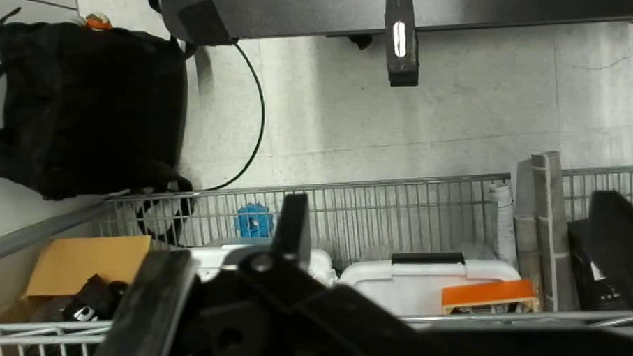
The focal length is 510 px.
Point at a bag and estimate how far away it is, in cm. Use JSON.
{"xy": [88, 138], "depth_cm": 82.8}
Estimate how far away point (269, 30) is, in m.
0.333
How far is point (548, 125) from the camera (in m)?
1.047
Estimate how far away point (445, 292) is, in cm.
79.8
